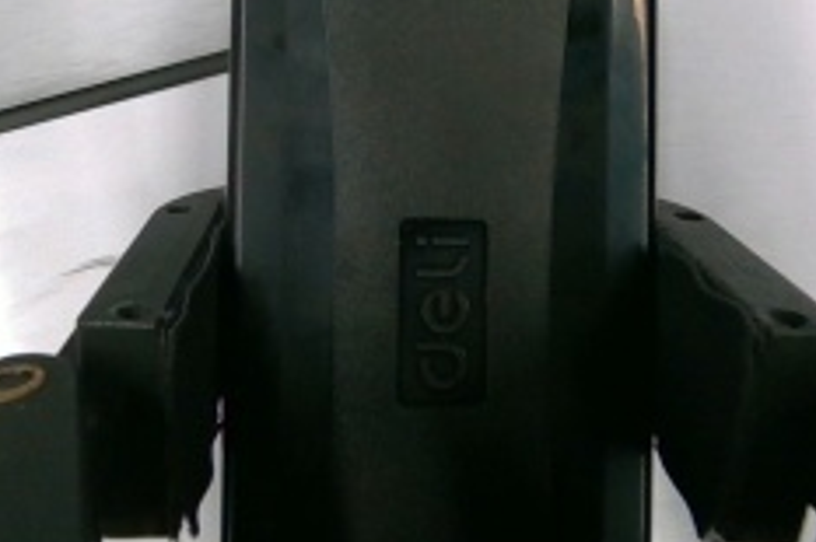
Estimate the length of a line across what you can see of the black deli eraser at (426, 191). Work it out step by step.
Real size: about 4.4 cm
Edges: (227, 189), (651, 195)
Size in the image = sqrt((651 - 227)^2 + (195 - 189)^2) = 424 px
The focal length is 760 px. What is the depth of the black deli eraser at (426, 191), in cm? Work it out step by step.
Distance from the camera = focal length * real size / size in the image = 760 * 4.4 / 424 = 7.9 cm
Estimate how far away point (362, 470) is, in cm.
7.7
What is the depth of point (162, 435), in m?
0.064
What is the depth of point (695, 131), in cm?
12.8
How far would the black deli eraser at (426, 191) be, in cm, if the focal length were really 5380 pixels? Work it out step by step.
Distance from the camera = focal length * real size / size in the image = 5380 * 4.4 / 424 = 55.8 cm
